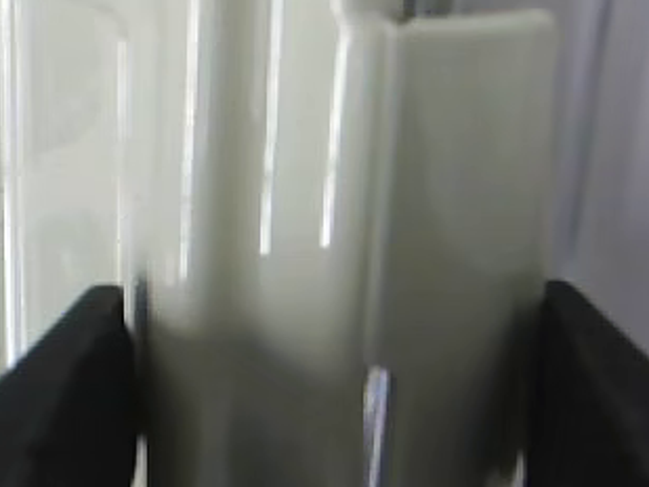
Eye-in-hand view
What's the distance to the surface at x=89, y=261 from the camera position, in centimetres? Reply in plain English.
It's 12.0 cm away.
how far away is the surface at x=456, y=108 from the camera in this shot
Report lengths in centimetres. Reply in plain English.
It's roughly 8.4 cm from the lens.
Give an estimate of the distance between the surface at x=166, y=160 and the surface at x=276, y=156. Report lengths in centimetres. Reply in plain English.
Best guess: 1.1 cm.
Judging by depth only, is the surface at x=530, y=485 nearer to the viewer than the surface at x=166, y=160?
no
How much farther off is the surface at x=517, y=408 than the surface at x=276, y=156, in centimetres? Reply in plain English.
by 2.5 cm
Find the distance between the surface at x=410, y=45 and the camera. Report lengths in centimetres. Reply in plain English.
The surface at x=410, y=45 sits about 7.9 cm away.
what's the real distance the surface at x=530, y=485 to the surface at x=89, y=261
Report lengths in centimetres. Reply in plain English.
It comes to 5.5 cm.
